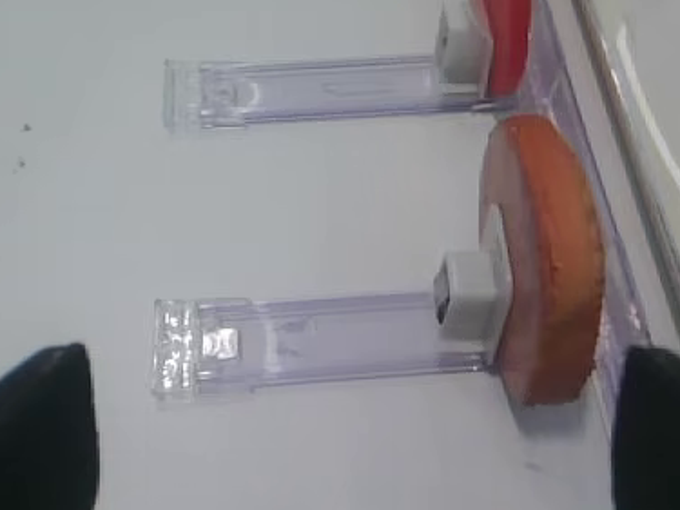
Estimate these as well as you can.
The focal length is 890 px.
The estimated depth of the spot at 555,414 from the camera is 33 cm.
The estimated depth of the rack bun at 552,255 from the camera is 26 cm.
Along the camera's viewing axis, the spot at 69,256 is 36 cm out.
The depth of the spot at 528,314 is 28 cm.
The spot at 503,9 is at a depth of 35 cm.
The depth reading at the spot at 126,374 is 34 cm.
